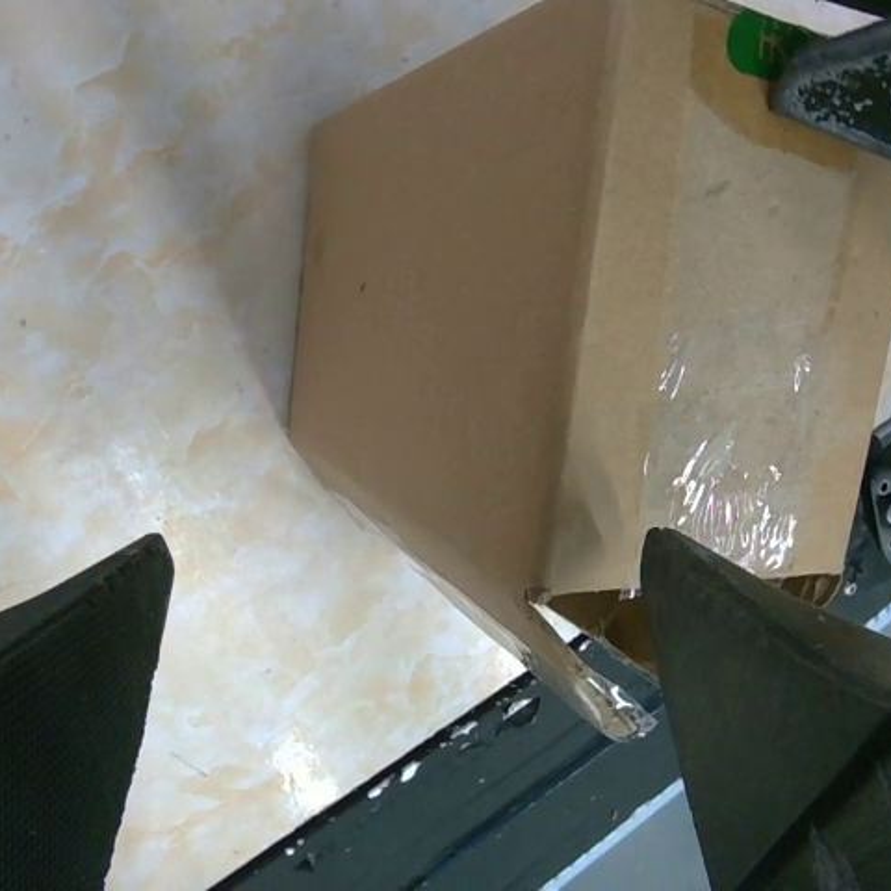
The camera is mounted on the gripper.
Fingertips: closer than 8 cm to the box at (x=539, y=316)? (Y/N) -> Y
